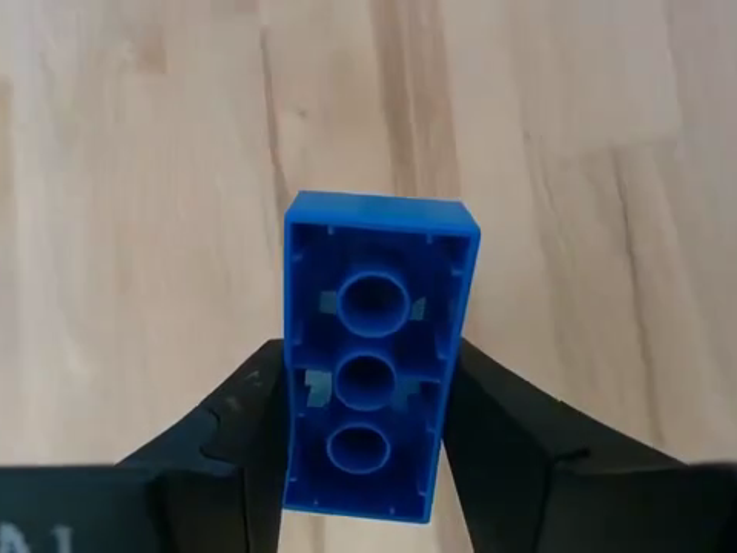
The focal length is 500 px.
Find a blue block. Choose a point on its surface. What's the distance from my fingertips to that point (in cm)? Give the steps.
Where the fingertips would meet: at (358, 369), depth ≈ 11.0 cm
Blue block: at (381, 251), depth ≈ 8.6 cm
Forward = object depth - fingertip depth = 8.6 - 11.0 = -2.4 cm
Right of the fingertips ≈ 0.2 cm
Down from the fingertips ≈ -2.4 cm
Distance = sqrt(forward^2 + right^2 + down^2) = sqrt((-2.4)^2 + 0.2^2 + (-2.4)^2) = 3.4 cm
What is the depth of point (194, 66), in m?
0.214
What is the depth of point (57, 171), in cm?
23.8
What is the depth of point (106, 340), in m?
0.223
